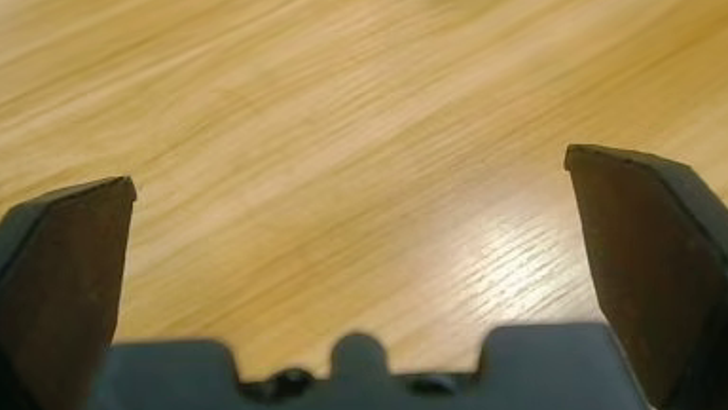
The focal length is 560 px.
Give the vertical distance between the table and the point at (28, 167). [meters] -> 0.000m
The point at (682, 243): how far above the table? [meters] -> 0.206m
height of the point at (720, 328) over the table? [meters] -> 0.211m
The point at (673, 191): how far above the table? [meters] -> 0.203m
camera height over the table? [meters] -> 0.282m
